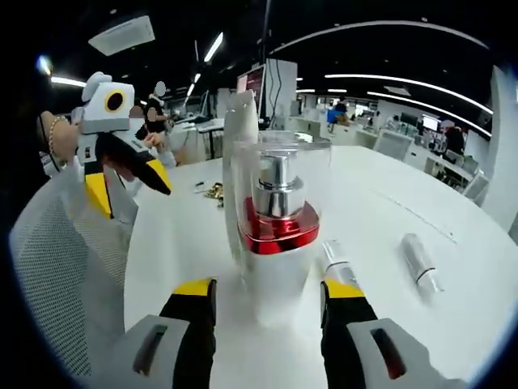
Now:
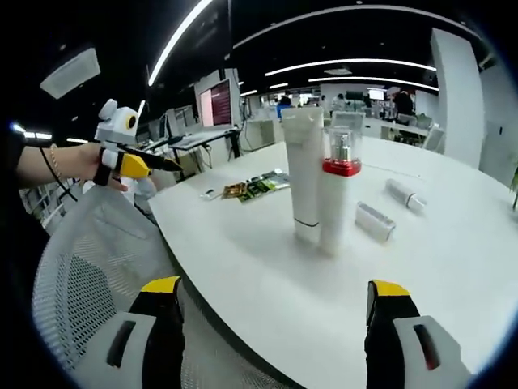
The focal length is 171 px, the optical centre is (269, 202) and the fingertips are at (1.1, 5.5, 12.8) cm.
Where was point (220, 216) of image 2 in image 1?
[188, 216]
